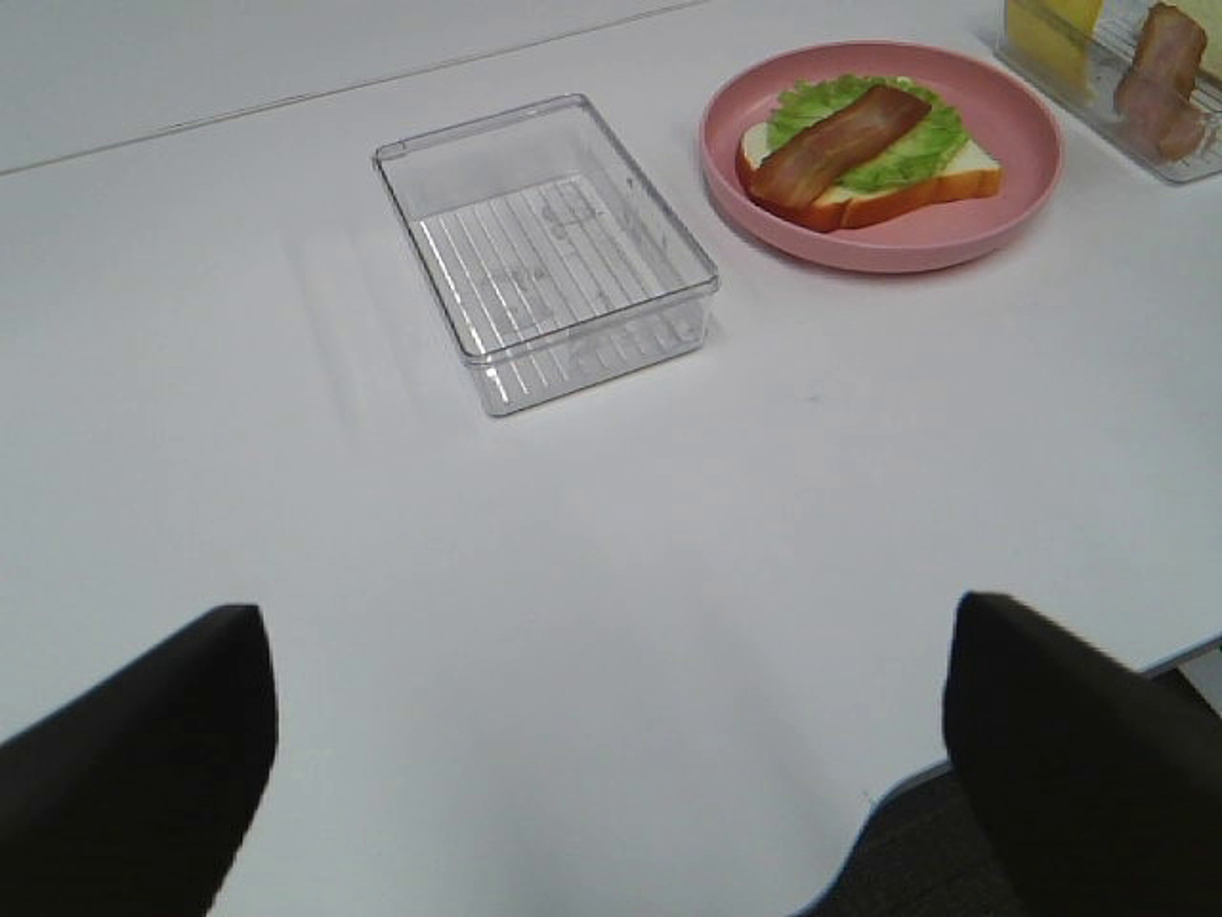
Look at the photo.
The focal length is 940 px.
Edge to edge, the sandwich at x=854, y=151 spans 13.4 centimeters.
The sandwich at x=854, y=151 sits 54.9 centimeters from the camera.
